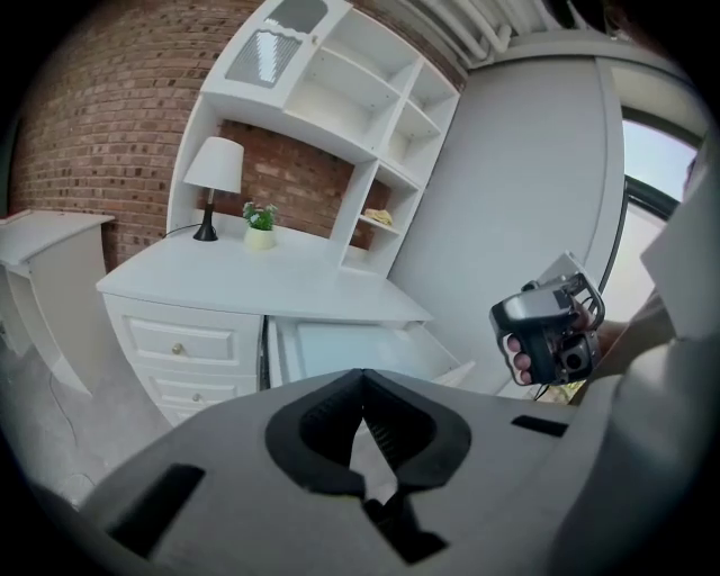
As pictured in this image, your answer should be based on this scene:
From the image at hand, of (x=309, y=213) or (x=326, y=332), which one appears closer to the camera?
(x=326, y=332)

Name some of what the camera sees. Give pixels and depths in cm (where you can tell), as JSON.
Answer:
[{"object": "small potted plant", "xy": [261, 223], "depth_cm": 57.1}, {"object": "flat sheet", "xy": [343, 351], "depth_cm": 40.2}, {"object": "lamp", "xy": [215, 170]}]

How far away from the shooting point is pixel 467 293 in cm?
83.1

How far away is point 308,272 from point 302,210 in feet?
1.50

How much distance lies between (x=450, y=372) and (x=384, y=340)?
0.699ft

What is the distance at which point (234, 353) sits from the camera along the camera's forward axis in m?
0.34

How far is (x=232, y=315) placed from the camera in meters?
0.30

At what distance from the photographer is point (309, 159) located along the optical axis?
0.73 meters

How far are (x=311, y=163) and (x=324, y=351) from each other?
2.887 feet

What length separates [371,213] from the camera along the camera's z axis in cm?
76.9

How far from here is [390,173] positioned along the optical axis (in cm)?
68.5

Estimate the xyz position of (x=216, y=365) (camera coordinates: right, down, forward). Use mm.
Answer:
(-363, 199, 331)

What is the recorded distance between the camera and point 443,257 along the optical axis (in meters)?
0.98

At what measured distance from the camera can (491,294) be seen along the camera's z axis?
2.373ft

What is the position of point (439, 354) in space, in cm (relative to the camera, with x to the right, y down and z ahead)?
(29.1, 25.0, 56.4)

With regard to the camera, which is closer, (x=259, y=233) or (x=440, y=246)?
(x=259, y=233)

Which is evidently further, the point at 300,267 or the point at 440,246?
the point at 440,246

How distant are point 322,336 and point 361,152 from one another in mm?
713
